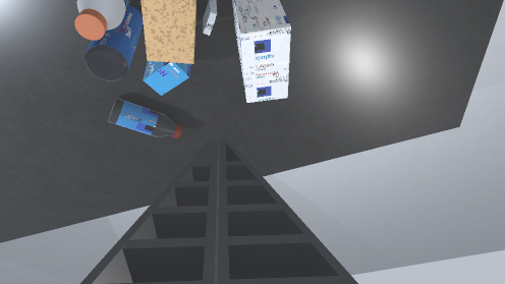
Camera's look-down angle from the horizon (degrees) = 40
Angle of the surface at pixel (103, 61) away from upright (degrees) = 90
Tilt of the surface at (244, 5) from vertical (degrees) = 0
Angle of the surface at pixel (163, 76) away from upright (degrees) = 90
